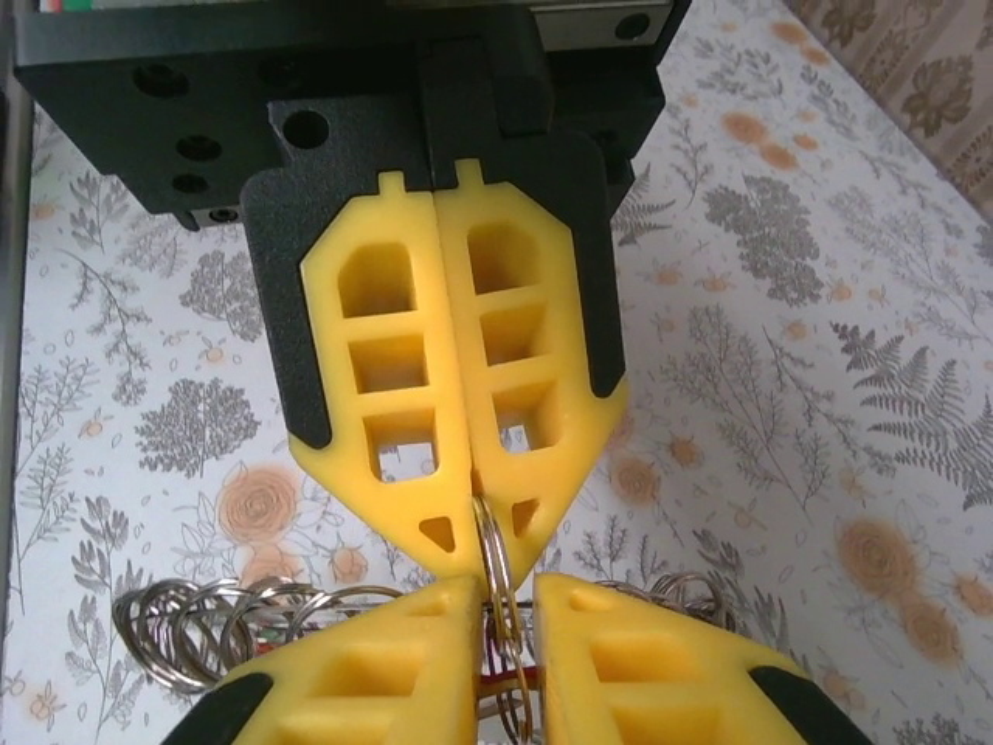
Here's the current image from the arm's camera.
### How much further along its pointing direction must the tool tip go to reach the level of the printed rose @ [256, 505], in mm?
186 mm.

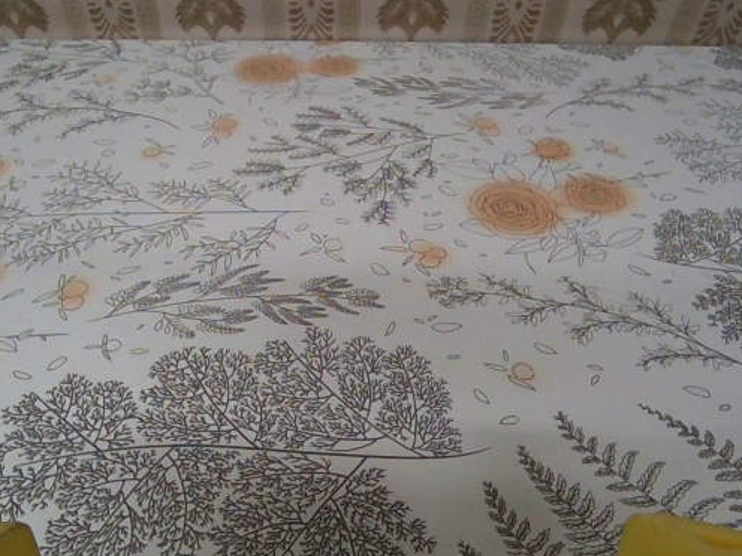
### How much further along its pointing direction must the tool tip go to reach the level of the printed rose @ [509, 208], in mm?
194 mm.

